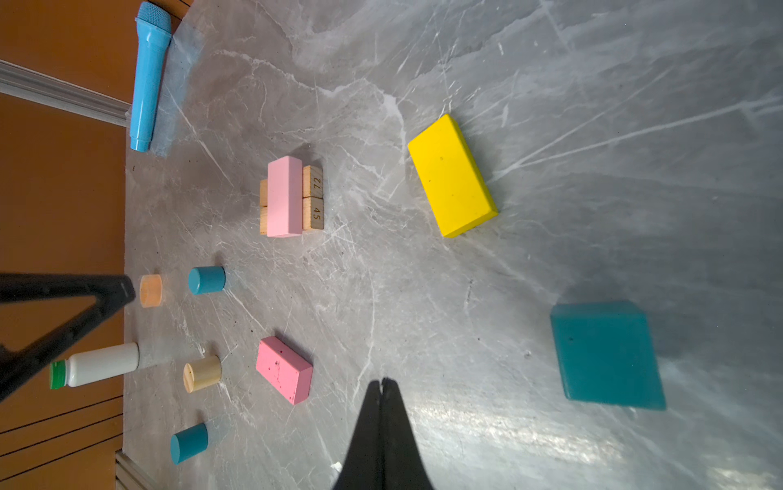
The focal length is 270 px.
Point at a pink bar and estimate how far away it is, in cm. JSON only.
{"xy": [284, 194], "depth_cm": 22.2}
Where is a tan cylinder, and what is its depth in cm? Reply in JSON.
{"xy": [202, 373], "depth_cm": 31.3}
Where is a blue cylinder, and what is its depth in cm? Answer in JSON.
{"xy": [191, 439], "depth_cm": 33.1}
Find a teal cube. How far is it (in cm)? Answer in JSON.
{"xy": [602, 332], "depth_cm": 10.1}
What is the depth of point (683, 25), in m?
0.114
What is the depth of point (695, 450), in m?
0.107
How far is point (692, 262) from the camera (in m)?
0.109
